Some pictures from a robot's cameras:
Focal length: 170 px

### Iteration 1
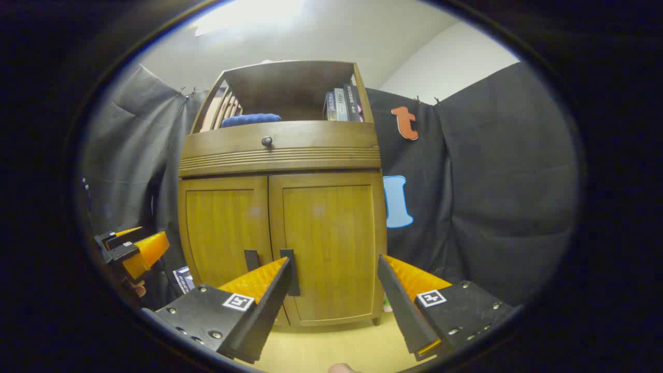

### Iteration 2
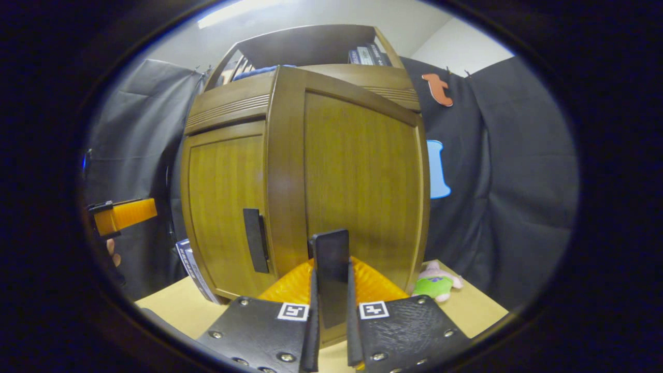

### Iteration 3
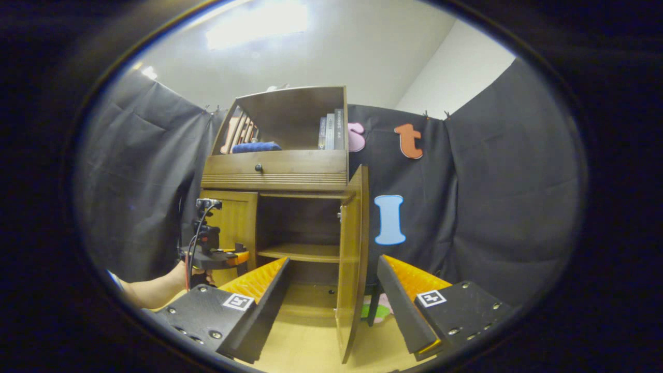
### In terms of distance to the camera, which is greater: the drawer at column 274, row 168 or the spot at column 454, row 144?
That's the spot at column 454, row 144.

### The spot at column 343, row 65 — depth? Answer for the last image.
About 59.2 in from the camera.

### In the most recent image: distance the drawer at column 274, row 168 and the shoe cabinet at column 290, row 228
About 16.9 in apart.

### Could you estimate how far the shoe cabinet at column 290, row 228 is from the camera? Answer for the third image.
31.7 in or so.

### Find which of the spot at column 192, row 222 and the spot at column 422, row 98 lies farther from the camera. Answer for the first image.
The spot at column 422, row 98 is more distant.

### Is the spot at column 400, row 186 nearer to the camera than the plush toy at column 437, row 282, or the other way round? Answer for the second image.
The spot at column 400, row 186 is nearer.

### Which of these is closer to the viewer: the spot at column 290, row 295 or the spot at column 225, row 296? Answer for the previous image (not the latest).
The spot at column 290, row 295, I think.

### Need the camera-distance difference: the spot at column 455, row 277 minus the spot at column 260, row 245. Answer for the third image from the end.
by 16.3 in

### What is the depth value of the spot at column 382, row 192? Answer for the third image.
Somewhere near 34.4 in.

